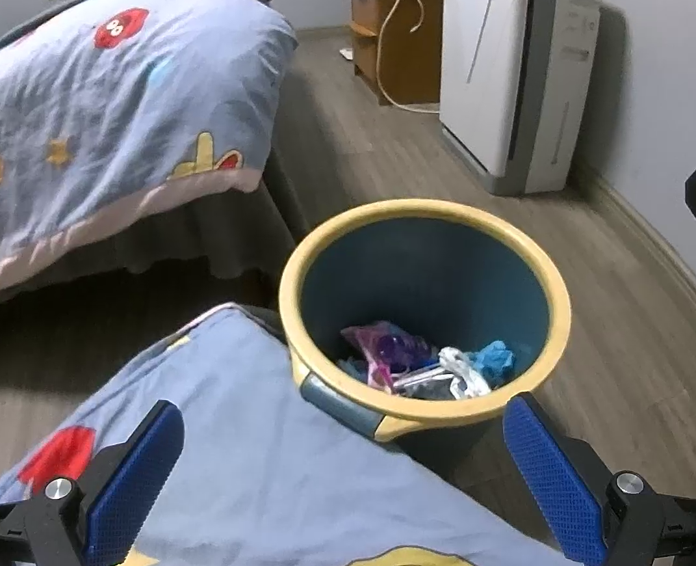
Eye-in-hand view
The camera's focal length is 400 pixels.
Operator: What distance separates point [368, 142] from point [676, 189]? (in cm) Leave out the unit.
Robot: 84.6
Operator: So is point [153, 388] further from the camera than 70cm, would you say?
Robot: Nope.
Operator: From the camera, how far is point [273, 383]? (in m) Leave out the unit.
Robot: 0.308
